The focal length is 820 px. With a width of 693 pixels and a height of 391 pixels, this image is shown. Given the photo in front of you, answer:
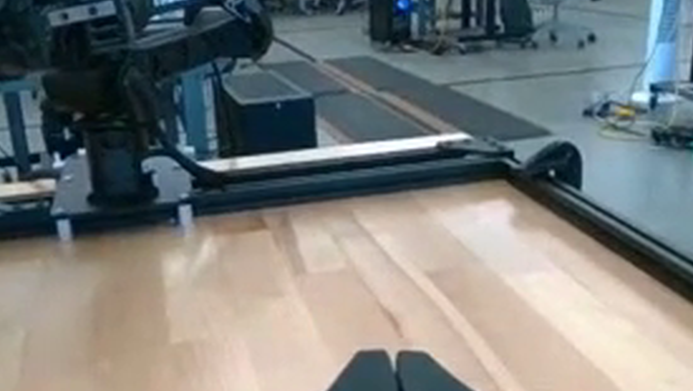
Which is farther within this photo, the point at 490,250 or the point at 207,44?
the point at 207,44

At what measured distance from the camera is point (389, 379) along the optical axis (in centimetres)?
9.6

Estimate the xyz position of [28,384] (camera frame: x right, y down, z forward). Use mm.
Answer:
(-189, 112, 469)

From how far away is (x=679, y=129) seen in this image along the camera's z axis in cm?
420.7

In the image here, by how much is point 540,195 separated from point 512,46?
5.73 metres

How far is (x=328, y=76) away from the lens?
19.065 feet

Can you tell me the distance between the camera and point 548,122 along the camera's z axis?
463.8 centimetres

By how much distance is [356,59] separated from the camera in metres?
6.22

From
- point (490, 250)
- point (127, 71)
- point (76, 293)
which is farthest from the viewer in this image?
point (127, 71)

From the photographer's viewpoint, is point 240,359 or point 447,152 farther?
point 447,152

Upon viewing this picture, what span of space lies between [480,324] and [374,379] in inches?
17.25

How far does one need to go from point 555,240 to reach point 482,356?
0.663 feet

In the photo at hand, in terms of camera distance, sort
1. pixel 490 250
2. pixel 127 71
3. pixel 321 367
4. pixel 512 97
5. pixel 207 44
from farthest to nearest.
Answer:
pixel 512 97 > pixel 207 44 > pixel 127 71 > pixel 490 250 > pixel 321 367

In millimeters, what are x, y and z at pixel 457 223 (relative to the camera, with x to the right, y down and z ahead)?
(94, 25, 705)

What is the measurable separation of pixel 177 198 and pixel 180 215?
0.053 ft

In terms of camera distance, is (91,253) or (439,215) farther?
(439,215)

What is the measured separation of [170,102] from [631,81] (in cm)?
511.3

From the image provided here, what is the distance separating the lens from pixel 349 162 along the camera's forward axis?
85.1 cm

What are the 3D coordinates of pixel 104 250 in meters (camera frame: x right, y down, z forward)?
(-0.204, 0.047, 0.676)

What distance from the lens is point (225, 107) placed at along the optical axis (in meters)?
2.77

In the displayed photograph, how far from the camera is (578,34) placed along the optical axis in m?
6.08

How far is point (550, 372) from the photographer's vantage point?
0.46m

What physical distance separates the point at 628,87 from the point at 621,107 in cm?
70.6
